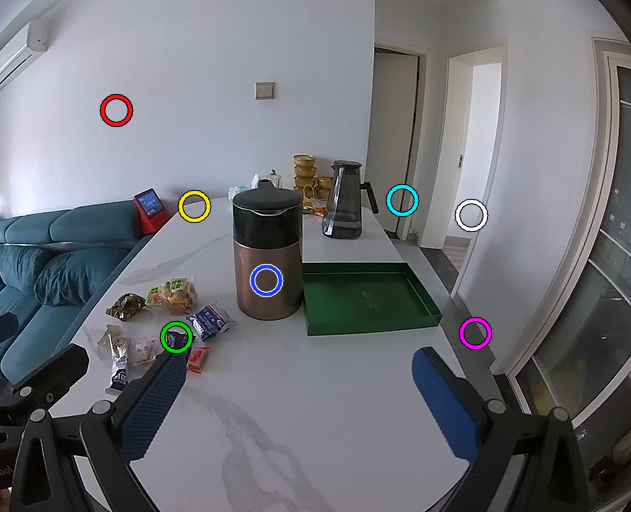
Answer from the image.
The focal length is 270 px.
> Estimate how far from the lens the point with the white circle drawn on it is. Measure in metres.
2.64 metres.
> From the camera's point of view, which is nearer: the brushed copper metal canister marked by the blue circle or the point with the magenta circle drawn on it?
The brushed copper metal canister marked by the blue circle.
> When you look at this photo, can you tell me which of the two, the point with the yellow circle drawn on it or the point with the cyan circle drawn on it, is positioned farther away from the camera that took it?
The point with the cyan circle drawn on it.
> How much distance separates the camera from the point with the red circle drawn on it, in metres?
0.97 metres.
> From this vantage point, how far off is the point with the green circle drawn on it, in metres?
0.43 metres.
